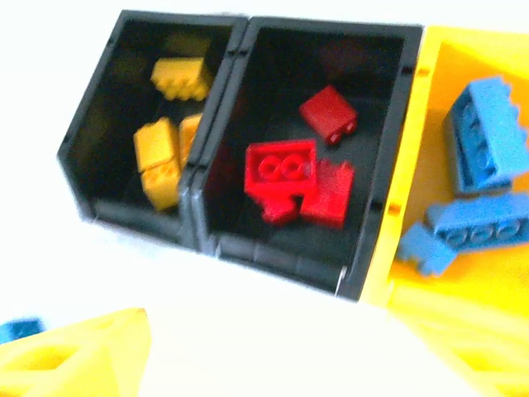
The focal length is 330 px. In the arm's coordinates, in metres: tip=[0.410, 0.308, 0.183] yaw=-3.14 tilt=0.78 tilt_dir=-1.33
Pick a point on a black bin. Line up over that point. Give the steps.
Black bin: pixel (392, 157)
Where the gripper would land: (318, 315)
Offset right in the image ≈ 0.054 m
Offset up in the image ≈ 0.088 m
Image right, in the arm's axes = (cos(yaw), sin(yaw)) = (cos(-3.14), sin(-3.14)) = (-1.000, -0.002)
Image up, in the arm's axes = (-sin(yaw), cos(yaw)) = (0.002, -1.000)
Move = offset right × image right + offset up × image up = 0.054 × (-1.000, -0.002) + 0.088 × (0.002, -1.000) = (-0.054, -0.088) m
Goal = tip + move = (0.410, 0.308) + (-0.054, -0.088) = (0.356, 0.220) m
Length of the move = √((-0.054)² + (-0.088)²) = 0.103 m
Lined up before moving (within 0.02 m)? 0.103 ≥ 0.02, so no
